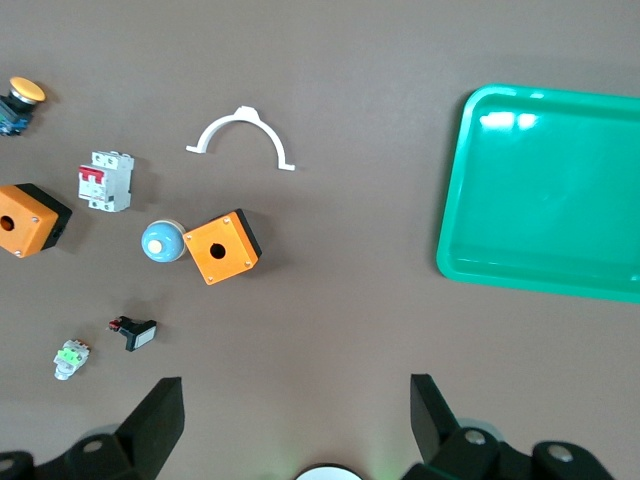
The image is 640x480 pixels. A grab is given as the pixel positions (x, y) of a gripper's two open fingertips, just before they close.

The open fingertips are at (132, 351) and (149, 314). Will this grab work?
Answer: Yes

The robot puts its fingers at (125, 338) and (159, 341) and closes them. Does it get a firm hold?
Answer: Yes

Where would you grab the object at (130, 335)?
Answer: [[104, 317], [153, 347]]

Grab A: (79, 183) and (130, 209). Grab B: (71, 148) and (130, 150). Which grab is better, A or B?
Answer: A

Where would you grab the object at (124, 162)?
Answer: [[97, 211], [106, 149]]

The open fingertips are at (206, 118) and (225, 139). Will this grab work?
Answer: Yes

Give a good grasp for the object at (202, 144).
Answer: [[246, 129], [250, 99]]

